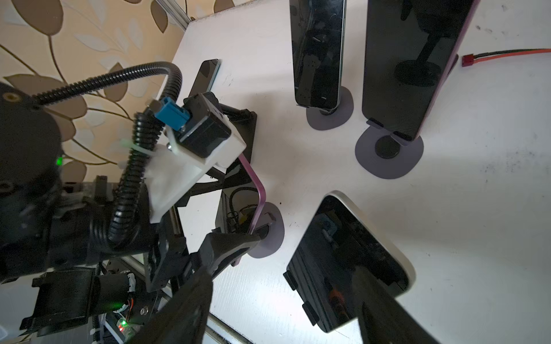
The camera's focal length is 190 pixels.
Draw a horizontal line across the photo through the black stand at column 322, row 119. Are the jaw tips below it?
yes
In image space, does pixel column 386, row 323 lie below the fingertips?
yes
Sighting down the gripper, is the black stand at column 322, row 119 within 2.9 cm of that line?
no
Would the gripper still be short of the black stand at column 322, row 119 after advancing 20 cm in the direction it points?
yes
